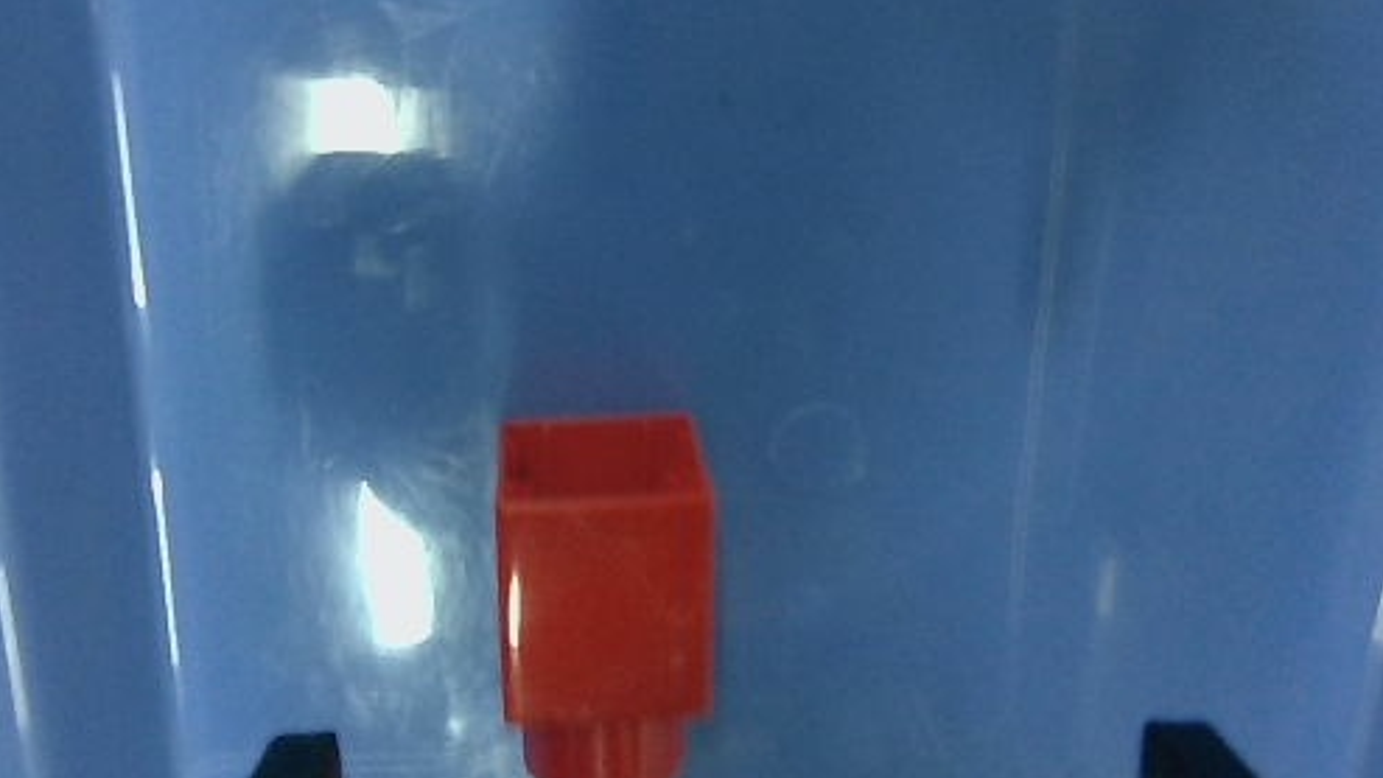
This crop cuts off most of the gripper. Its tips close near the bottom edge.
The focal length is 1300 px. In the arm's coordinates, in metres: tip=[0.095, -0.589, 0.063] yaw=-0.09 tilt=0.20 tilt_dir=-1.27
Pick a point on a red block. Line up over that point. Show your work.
Red block: at (603, 516)
Where the gripper would land: (698, 614)
Gap right in the picture ≈ -0.014 m
Gap up in the picture ≈ 0.017 m
Picture right, in the arm's axes = (cos(yaw), sin(yaw)) = (cos(-0.09), sin(-0.09)) = (0.996, -0.090)
Picture up, in the arm's axes = (-sin(yaw), cos(yaw)) = (0.090, 0.996)
Move = gap right * picture right + gap up * picture up = -0.014 * (0.996, -0.090) + 0.017 * (0.090, 0.996) = (-0.012, 0.018) m
New position = tip + move = (0.095, -0.589) + (-0.012, 0.018) = (0.083, -0.571) m
Length of the move = sqrt((-0.012)^2 + 0.018^2) = 0.022 m
Lined up to begin with (within 0.02 m)? 0.022 >= 0.02, so no
